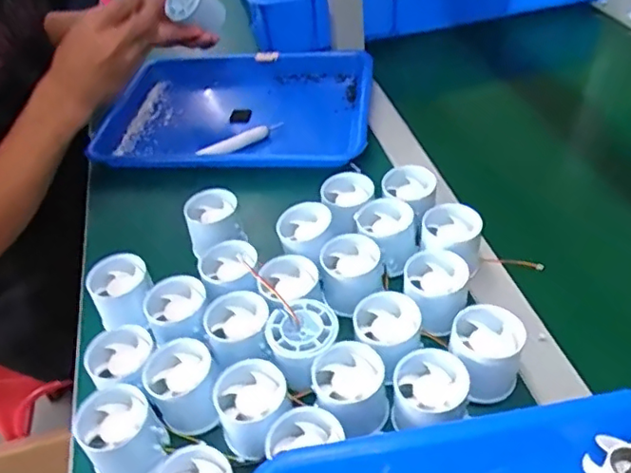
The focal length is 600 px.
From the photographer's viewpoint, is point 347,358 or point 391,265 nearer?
point 347,358

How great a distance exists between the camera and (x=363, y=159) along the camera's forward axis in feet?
2.23

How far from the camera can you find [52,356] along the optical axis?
31.42 inches

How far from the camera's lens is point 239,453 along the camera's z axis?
0.43m

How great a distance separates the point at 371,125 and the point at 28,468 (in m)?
0.67

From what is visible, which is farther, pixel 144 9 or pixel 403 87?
pixel 403 87

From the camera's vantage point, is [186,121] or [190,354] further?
[186,121]

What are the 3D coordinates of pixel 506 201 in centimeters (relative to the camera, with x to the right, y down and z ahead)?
(22.5, -4.1, 70.2)

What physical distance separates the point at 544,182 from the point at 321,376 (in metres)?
0.44

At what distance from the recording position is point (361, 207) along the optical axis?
1.814 ft

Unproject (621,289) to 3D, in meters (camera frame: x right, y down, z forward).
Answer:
(0.361, 0.062, 0.704)

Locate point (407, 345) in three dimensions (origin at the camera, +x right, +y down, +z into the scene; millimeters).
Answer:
(67, 80, 437)

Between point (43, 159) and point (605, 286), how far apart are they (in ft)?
2.12

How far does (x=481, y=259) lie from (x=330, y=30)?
0.47 metres

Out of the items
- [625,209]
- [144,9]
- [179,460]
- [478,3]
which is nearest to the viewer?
[179,460]

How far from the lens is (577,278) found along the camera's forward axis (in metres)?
0.71

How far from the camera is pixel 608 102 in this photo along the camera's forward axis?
1.02 m

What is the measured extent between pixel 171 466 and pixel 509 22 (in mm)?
881

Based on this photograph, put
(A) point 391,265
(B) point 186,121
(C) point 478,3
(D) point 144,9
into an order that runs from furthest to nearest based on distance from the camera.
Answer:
(C) point 478,3 → (B) point 186,121 → (D) point 144,9 → (A) point 391,265

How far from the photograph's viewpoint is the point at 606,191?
73.2cm

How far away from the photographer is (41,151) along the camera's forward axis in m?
0.59

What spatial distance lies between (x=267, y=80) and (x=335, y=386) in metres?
0.52

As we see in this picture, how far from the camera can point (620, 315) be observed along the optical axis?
2.321 ft
